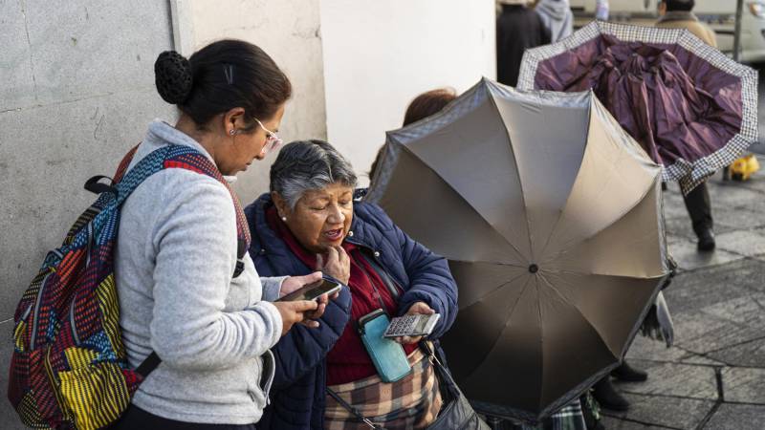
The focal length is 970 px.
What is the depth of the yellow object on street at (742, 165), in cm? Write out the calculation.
Edge pixels: (728, 167), (760, 166)
Physical size ≈ 27.3 cm
Size in the image = sqrt((760 - 728)^2 + (167 - 166)^2) = 32 px
Depth = focal length * physical size / size in the image = 970 * 27.3 / 32 = 827.5 cm
